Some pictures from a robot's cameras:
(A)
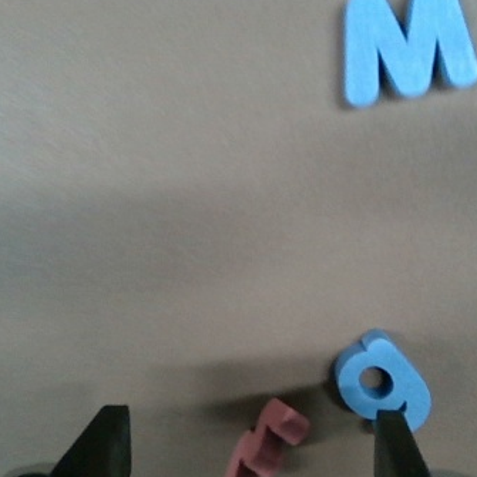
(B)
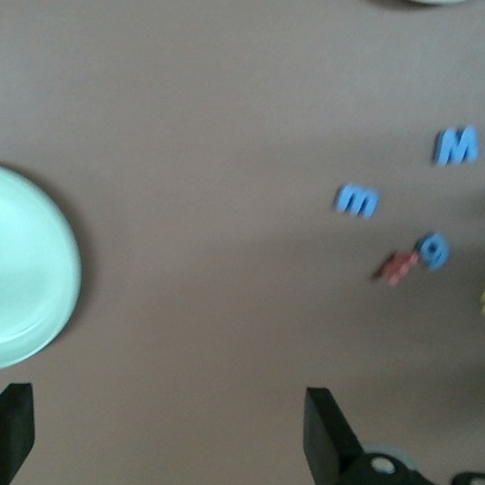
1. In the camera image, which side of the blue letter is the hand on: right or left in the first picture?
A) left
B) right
A)
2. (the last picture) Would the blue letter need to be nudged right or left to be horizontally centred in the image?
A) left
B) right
A)
